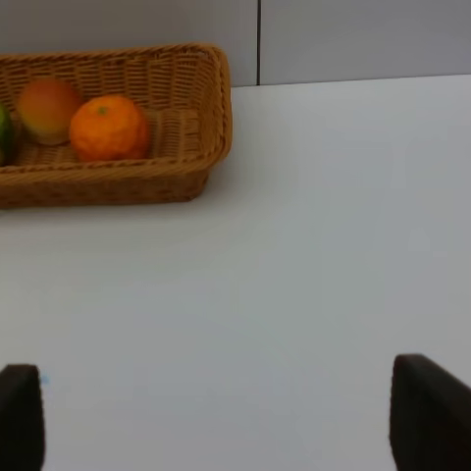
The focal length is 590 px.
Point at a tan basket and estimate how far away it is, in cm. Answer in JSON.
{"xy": [180, 82], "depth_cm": 62.6}
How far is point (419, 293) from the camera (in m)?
0.459
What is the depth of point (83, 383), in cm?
42.8
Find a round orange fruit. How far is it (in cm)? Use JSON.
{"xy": [110, 130], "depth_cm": 53.5}
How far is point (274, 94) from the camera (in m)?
0.666
